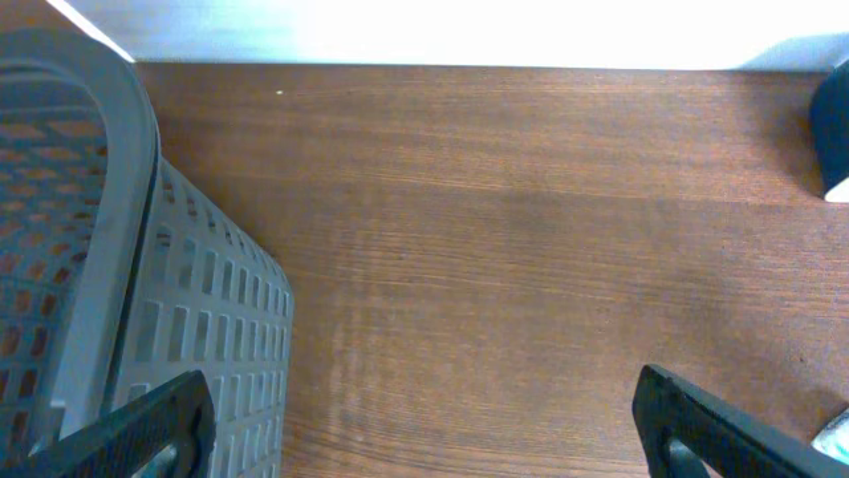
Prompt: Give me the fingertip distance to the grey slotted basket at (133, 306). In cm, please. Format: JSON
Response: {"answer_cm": 13.7}

